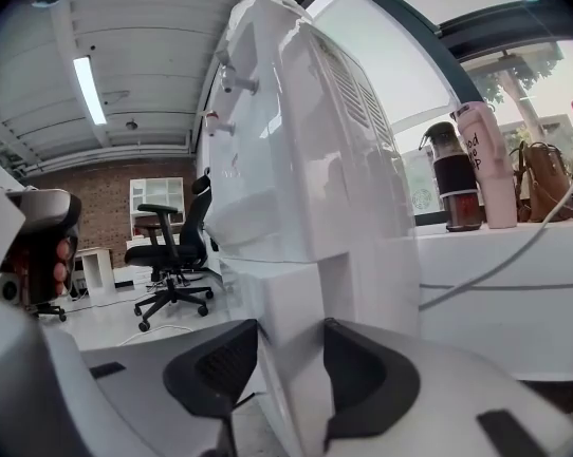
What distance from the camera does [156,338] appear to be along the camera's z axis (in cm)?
60.6

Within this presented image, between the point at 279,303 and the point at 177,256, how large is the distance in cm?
104.6

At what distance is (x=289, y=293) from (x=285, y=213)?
5.2 cm

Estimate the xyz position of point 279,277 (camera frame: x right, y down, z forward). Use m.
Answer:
(-0.004, 0.027, 0.086)

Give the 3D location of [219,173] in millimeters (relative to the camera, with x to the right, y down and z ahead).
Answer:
(-123, -103, 279)

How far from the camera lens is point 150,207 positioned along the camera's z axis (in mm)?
763

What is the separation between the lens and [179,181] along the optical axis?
2.75 meters

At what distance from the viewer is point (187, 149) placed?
9.144 feet

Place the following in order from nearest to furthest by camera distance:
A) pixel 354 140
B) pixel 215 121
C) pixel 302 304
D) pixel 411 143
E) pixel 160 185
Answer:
pixel 302 304 < pixel 354 140 < pixel 215 121 < pixel 411 143 < pixel 160 185

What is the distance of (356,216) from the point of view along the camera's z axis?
12.1cm

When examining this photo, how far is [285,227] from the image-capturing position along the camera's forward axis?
0.11 metres

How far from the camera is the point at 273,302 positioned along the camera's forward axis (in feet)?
0.27

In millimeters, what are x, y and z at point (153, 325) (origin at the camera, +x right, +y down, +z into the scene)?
(-852, 600, 739)

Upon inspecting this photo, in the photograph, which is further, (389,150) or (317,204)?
(389,150)

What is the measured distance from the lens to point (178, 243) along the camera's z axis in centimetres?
235.7

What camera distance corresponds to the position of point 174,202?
2.66 m

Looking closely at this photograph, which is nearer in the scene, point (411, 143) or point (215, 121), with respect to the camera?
point (215, 121)

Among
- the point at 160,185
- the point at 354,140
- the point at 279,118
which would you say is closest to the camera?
the point at 279,118

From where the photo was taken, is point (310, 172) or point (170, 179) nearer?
point (310, 172)

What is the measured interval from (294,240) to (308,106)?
10.9 centimetres

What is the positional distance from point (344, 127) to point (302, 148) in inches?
2.45

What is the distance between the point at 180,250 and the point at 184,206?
2.40 meters

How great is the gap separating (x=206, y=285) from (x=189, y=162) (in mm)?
2759
